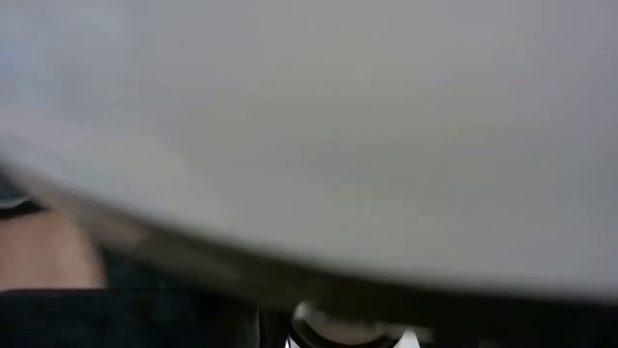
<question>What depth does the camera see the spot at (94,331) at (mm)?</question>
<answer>approx. 38 mm</answer>
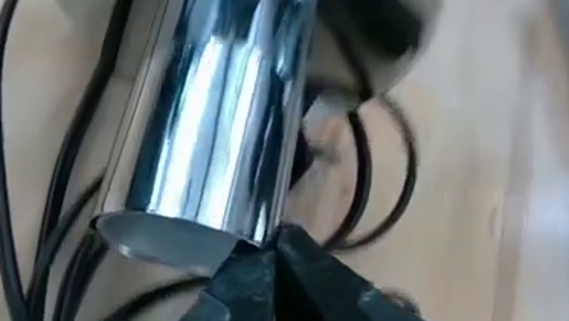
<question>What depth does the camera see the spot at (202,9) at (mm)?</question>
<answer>approx. 102 mm</answer>
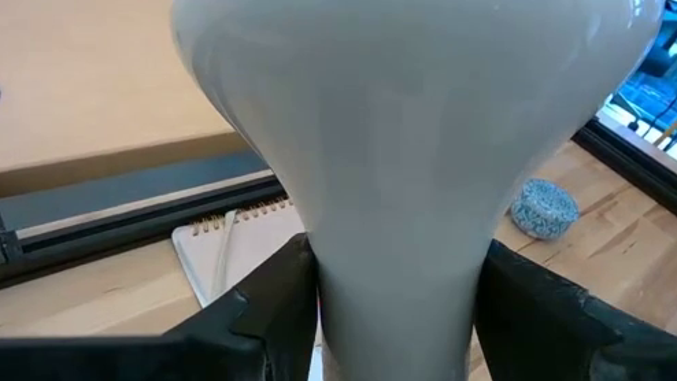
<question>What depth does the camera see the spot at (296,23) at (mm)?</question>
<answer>approx. 63 mm</answer>
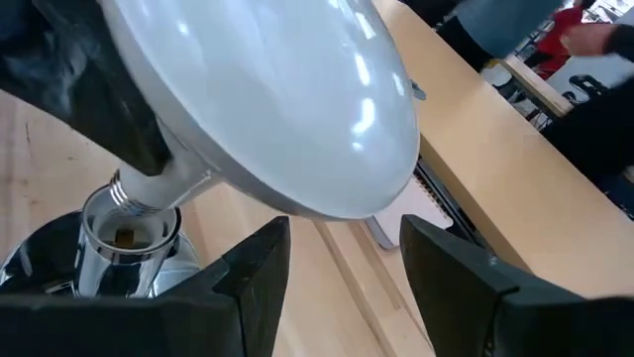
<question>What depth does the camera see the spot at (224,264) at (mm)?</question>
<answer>approx. 70 mm</answer>
